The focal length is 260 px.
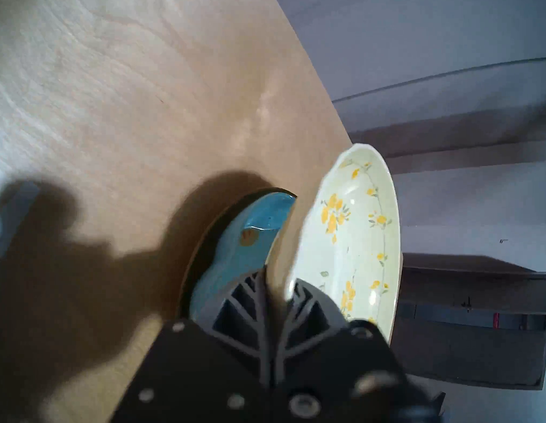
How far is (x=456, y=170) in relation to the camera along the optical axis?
1.691 m

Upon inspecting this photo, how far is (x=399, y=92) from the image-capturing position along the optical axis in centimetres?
154.6

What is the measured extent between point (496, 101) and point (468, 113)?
19.1 cm

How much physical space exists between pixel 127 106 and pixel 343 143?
358 millimetres

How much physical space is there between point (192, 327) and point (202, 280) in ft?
0.375

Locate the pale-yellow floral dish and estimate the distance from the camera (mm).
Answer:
[351, 230], 221 mm

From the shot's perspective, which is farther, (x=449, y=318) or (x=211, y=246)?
(x=449, y=318)

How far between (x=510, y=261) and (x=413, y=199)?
6.588 ft

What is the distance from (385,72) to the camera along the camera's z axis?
4.178 feet

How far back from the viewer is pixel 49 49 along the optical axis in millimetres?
125

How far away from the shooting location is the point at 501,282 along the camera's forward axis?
306.3cm

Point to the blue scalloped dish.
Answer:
(247, 235)

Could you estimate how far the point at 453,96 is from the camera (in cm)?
142.9

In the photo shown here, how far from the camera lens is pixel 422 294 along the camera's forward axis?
3.568 metres

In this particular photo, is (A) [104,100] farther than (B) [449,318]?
No

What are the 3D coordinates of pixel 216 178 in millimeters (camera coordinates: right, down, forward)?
(-51, -29, 232)

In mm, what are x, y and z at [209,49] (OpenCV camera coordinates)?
(-58, -147, 223)

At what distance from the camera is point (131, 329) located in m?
0.173

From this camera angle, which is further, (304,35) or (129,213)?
(304,35)
